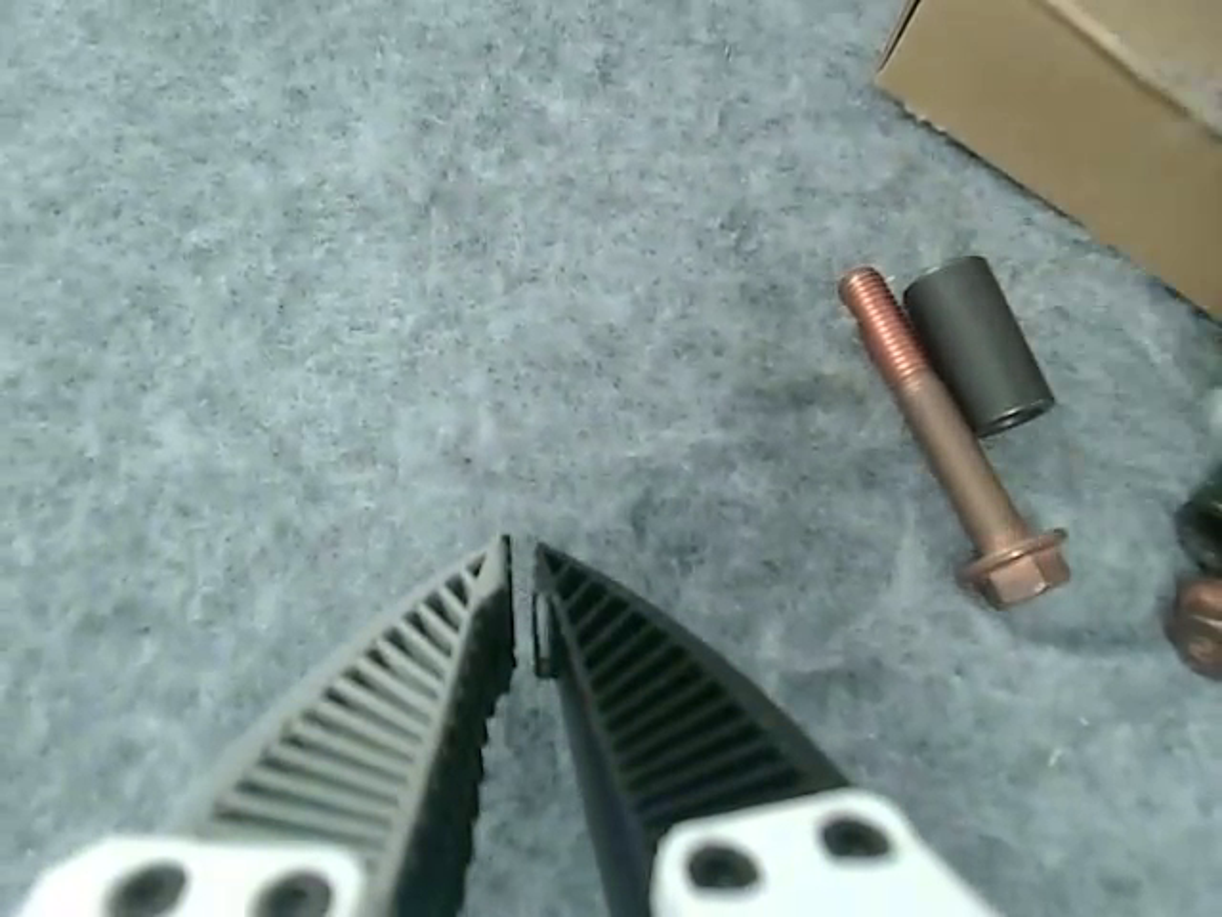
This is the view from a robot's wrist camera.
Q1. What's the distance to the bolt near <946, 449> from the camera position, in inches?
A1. About 6.7 in

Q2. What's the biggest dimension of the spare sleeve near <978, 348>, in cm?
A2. About 3.6 cm

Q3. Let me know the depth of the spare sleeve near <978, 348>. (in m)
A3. About 0.173 m

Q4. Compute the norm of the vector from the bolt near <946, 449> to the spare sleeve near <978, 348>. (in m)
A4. About 0.022 m

